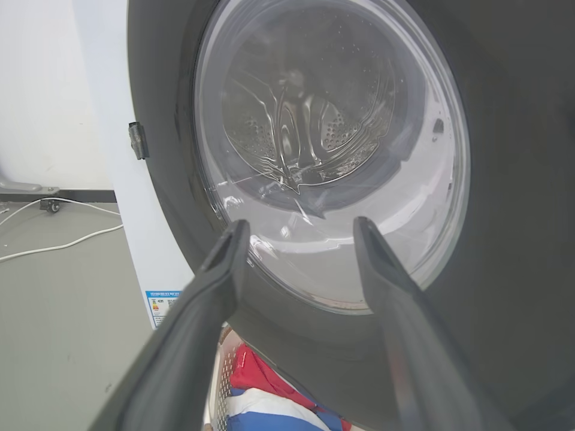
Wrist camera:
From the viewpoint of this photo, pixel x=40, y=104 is 92.7 cm away.
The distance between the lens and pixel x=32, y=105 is 92.6 cm.
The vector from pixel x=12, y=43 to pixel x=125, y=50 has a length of 80.1 cm.
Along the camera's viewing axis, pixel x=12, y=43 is 82.8 cm out.
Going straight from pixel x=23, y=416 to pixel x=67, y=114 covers 82.2 cm.
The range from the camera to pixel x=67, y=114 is 95.1 cm.
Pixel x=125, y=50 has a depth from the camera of 35.2 cm.
